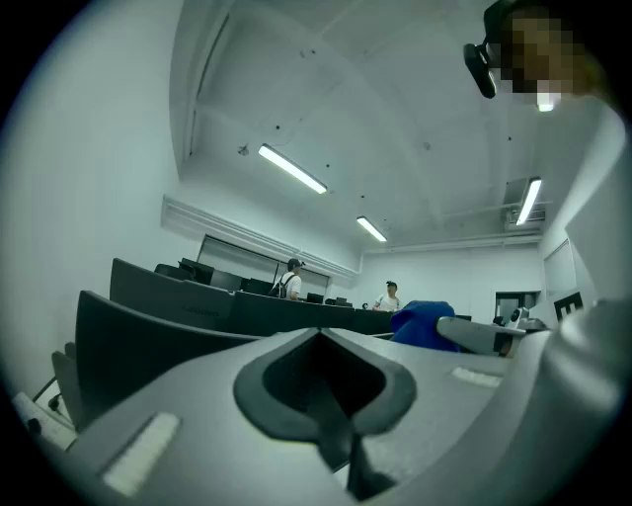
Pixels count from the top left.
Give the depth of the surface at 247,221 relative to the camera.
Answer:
Approx. 9.4 feet
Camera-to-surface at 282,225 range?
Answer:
Approx. 11.0 feet
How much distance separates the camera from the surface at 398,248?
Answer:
Approx. 12.3 feet
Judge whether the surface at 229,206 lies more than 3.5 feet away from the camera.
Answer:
Yes
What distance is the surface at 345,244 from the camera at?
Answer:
Approx. 14.8 feet
